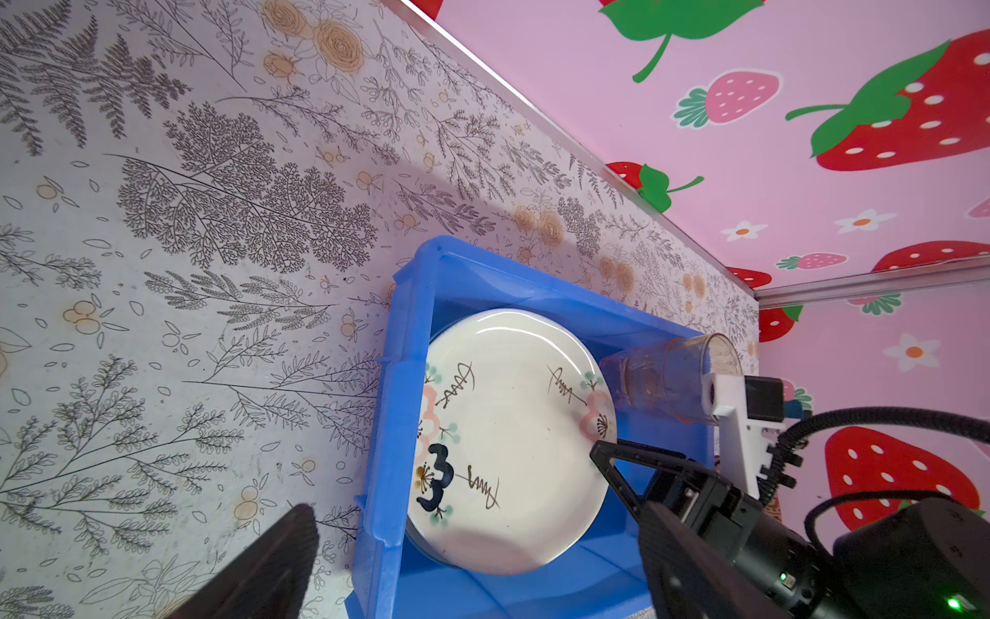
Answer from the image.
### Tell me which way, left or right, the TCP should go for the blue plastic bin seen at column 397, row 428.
Pretty sure it's left.

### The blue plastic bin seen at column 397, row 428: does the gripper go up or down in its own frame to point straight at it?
Move the gripper down.

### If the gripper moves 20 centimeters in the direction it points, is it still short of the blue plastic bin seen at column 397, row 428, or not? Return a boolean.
False

